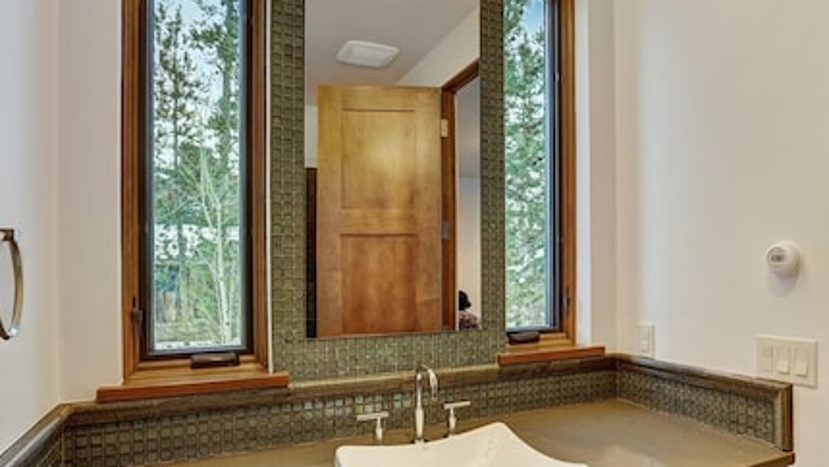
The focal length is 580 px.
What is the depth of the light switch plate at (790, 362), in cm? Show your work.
Edge pixels: (756, 361), (817, 361)
Real size: about 15.9 cm
Size in the image = 817 - 756 = 61 px
Depth = focal length * real size / size in the image = 580 * 15.9 / 61 = 151.2 cm
